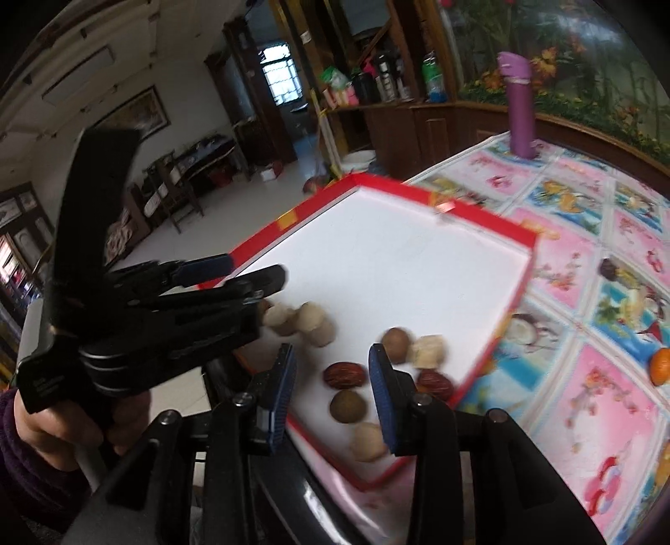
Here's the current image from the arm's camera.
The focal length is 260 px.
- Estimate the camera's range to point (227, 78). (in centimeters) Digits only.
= 311.0
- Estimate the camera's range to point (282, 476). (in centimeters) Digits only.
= 13.4
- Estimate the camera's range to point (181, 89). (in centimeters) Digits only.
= 305.5
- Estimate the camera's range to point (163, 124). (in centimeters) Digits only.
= 323.9
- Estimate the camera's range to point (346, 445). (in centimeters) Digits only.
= 14.0
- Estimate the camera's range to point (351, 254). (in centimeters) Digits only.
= 26.5
